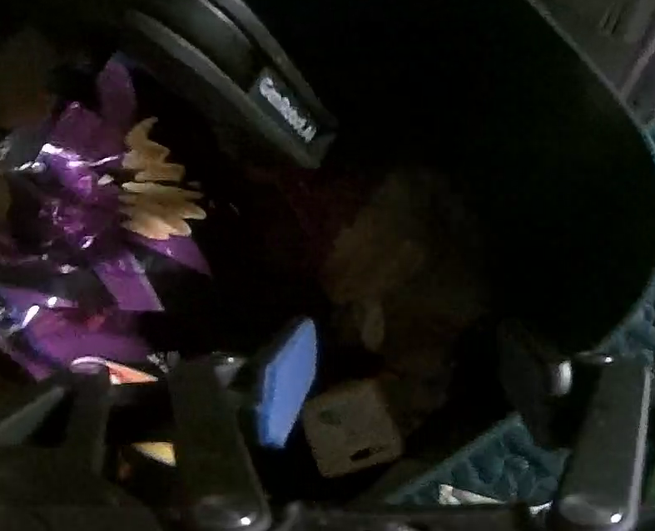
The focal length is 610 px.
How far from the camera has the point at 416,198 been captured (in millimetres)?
373

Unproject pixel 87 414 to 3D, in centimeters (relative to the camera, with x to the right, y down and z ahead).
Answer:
(-3.4, 2.1, 8.1)

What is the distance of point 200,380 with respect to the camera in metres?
0.095

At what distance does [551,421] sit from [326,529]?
52 millimetres

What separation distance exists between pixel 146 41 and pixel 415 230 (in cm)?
26.6

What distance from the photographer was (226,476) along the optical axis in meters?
0.068

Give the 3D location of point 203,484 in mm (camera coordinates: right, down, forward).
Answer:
(-14, 25, 67)

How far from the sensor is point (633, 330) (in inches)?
16.97

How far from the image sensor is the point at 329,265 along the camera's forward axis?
37.9 cm

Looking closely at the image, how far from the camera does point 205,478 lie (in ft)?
0.223

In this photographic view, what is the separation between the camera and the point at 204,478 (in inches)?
2.67

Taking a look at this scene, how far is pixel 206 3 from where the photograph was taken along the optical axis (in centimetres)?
13.0

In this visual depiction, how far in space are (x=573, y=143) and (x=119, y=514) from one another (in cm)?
20.8

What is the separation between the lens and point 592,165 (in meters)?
0.212

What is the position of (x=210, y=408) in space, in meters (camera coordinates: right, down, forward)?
(-0.017, 0.021, 0.086)

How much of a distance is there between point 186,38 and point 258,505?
104 millimetres
